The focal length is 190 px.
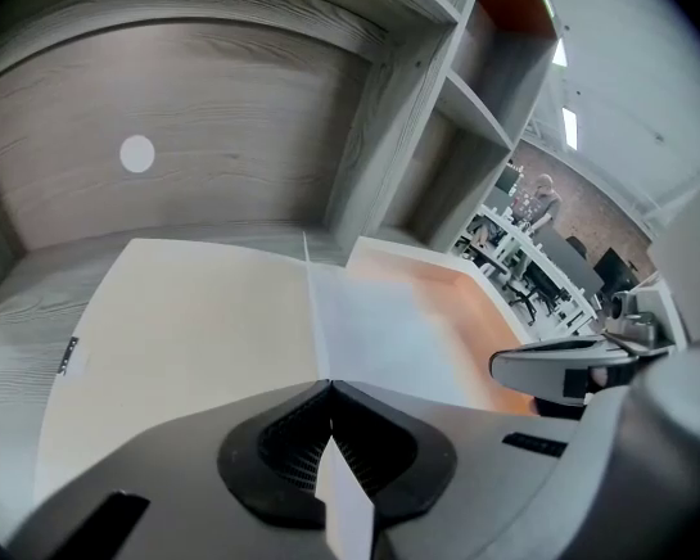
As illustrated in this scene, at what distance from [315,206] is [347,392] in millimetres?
317

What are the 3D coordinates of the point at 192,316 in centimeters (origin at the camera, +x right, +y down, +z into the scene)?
(-14.3, 3.3, 14.1)

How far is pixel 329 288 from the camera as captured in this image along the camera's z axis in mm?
241

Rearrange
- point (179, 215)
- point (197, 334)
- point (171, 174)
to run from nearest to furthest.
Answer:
1. point (197, 334)
2. point (171, 174)
3. point (179, 215)

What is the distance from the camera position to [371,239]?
25.4cm

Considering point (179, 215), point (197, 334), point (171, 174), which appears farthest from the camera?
point (179, 215)

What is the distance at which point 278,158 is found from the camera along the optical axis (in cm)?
24.6

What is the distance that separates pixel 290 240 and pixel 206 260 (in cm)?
13.1

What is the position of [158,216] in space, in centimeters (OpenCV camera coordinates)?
(-27.9, -9.8, 20.0)

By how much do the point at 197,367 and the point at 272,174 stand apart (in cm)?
27.3

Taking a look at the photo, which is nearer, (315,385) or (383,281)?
(315,385)

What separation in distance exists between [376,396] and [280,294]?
0.148m

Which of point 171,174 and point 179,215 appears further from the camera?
point 179,215

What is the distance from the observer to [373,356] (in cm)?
19.6

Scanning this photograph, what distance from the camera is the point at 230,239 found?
0.245 metres

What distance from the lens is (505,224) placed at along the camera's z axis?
1.772 m

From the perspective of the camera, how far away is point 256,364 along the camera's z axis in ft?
0.478

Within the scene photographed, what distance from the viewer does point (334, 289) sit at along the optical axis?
0.242 m

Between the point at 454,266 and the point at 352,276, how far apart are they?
16.1 cm

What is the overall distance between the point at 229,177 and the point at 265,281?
172 millimetres

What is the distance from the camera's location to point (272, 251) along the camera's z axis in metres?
0.258

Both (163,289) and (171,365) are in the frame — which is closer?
(171,365)

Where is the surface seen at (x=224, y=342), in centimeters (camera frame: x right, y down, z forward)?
(-10.7, 5.4, 14.2)
